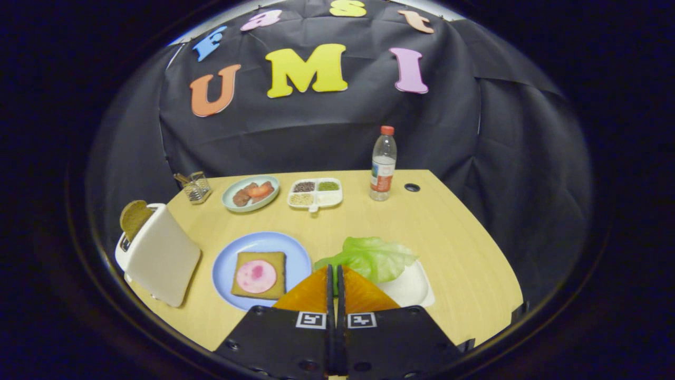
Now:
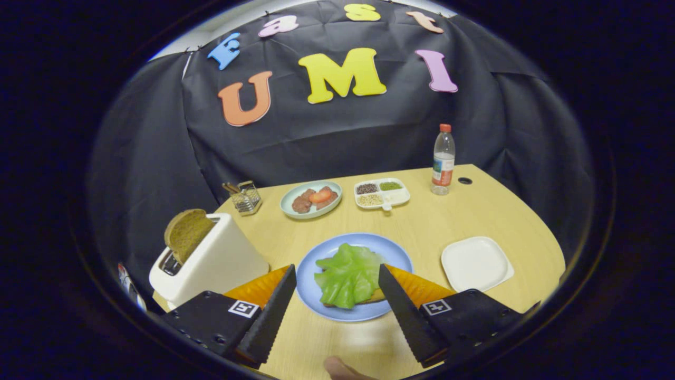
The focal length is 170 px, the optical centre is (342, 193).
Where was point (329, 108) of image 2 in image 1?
[288, 103]
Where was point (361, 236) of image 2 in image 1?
[275, 236]
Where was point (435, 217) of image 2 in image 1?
[360, 224]
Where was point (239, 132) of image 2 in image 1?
[202, 122]
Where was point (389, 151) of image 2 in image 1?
[341, 149]
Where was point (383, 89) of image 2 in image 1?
[343, 86]
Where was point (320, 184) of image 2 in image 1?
[264, 179]
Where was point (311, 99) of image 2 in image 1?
[270, 93]
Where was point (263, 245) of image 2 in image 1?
[202, 234]
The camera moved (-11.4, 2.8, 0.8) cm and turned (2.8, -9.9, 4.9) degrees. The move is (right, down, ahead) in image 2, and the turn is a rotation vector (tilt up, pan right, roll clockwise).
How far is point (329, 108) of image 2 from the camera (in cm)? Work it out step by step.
In image 1: (288, 103)
Lens distortion: too large to triangulate
Depth by eye ≈ 67.6 cm
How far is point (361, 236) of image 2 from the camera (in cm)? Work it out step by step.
In image 1: (275, 236)
Lens distortion: too large to triangulate
Depth by eye ≈ 33.8 cm
